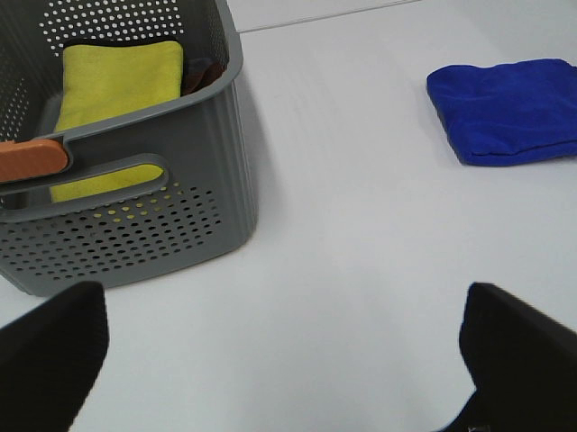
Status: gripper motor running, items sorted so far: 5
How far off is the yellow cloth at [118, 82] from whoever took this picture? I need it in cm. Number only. 52.3
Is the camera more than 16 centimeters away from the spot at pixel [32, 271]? yes
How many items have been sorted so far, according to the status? The status says 5 items have been sorted so far.
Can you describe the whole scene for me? A grey plastic basket with small holes in its sides sits on a white surface, with a yellow cloth and something dark brown inside it. A folded blue cloth lies on the surface to the right. Dark shapes cover the bottom corners of the view, and an orange-brown piece shows at the left edge by the basket.
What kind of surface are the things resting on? They are resting on a plain white surface, like a tabletop.
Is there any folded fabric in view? Yes, there is folded fabric in view.
